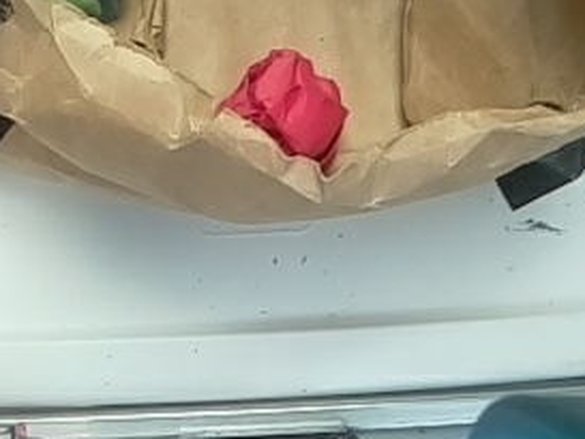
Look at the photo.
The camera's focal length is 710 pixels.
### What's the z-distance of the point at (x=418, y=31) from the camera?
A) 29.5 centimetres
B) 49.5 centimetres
A

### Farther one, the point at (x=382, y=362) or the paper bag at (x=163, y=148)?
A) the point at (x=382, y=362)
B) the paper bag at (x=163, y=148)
A

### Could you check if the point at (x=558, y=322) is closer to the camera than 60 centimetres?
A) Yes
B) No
A

